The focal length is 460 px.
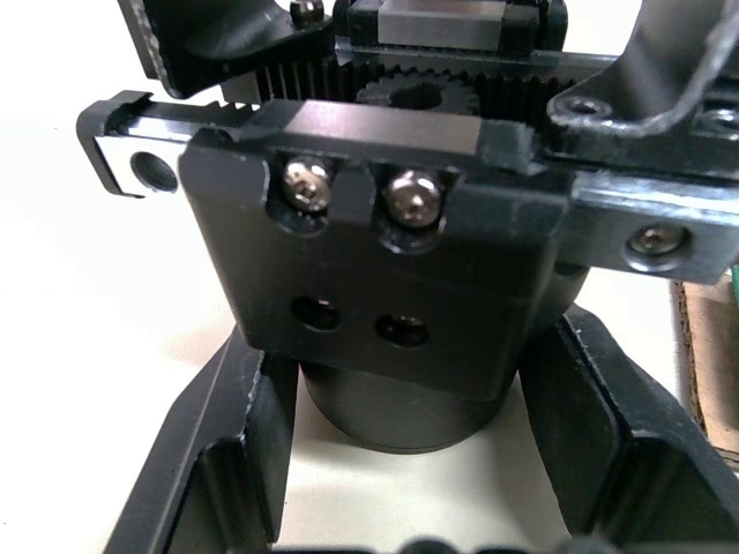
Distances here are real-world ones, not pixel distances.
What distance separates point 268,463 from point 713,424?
0.272ft

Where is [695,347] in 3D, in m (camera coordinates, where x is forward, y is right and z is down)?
(0.098, 0.071, 0.016)

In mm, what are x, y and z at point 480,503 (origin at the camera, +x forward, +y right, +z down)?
(80, 20, 41)

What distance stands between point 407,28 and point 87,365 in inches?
3.63

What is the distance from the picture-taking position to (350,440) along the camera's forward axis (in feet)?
0.286

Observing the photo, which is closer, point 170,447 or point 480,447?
point 170,447

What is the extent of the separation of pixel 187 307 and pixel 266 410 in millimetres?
53

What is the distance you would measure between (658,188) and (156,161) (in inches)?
2.39

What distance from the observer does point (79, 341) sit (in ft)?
0.335

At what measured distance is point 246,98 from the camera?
66 millimetres

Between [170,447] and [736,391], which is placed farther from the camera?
[736,391]

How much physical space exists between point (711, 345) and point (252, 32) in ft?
0.355

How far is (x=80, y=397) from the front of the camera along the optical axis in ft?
0.305

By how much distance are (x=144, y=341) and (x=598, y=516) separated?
0.093 m

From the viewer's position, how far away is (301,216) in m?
0.050

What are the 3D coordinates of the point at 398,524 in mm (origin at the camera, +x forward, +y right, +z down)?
(77, 5, 43)

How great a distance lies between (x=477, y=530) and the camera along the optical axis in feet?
0.252

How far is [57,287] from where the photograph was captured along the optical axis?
0.113 m

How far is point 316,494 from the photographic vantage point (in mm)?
81

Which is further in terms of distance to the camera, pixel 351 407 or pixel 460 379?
pixel 351 407

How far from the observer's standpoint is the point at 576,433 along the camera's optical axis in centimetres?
6.5
